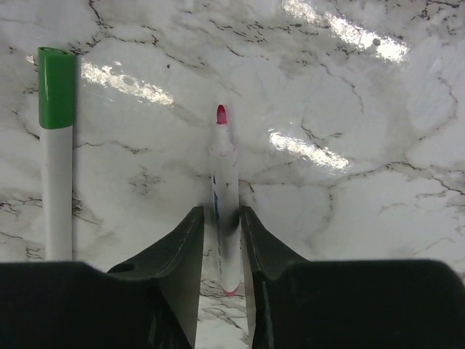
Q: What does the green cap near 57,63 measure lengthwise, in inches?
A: ~1.2 inches
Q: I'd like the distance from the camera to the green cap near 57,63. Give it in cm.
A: ~10.9 centimetres
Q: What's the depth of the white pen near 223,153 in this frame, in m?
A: ~0.131 metres
